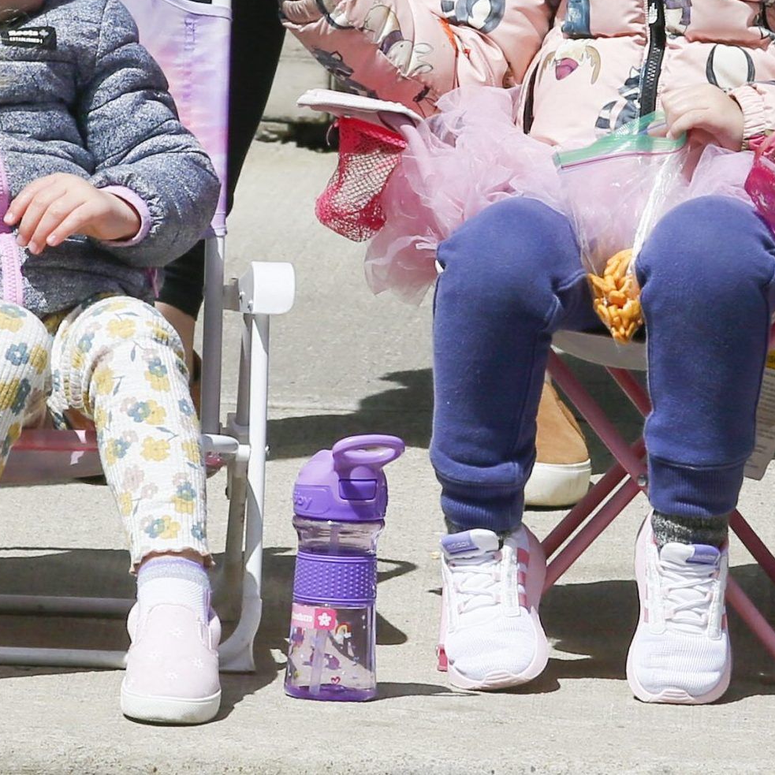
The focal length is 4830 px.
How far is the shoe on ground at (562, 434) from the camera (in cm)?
762.1
